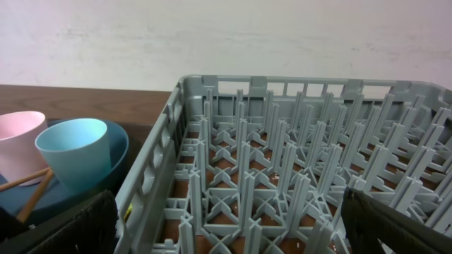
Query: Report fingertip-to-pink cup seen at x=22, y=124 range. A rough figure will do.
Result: 349 millimetres
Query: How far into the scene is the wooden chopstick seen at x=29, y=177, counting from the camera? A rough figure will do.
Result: 285 millimetres
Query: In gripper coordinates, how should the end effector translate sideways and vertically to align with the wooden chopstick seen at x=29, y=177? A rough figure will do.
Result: 246 millimetres to the left / 106 millimetres down
